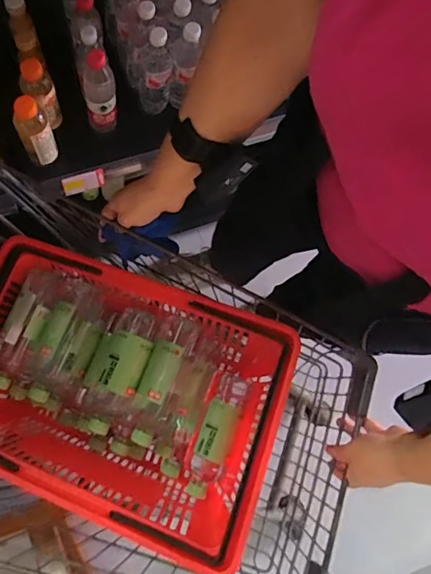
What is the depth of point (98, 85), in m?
0.914
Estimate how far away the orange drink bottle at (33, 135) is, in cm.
91.1
